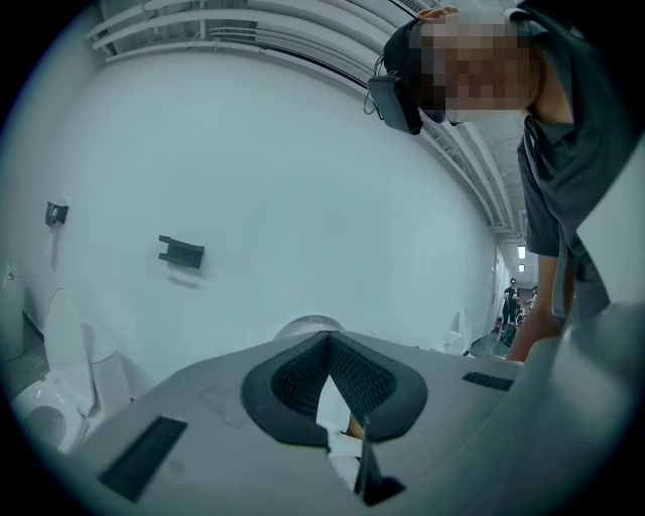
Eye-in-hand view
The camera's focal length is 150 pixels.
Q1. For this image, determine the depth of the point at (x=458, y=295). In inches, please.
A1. 53.2 in

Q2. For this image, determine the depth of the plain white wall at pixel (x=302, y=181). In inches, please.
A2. 27.8 in

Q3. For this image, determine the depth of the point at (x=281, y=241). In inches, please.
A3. 26.3 in

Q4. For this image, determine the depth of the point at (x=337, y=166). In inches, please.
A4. 30.7 in

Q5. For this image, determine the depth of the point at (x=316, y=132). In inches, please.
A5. 28.9 in

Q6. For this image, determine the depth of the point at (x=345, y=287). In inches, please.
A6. 30.9 in

